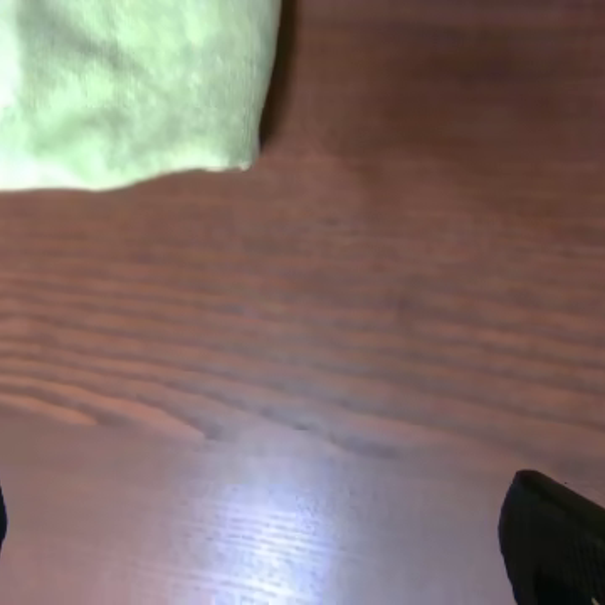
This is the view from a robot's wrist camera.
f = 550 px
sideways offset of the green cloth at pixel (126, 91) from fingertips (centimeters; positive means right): -5.6
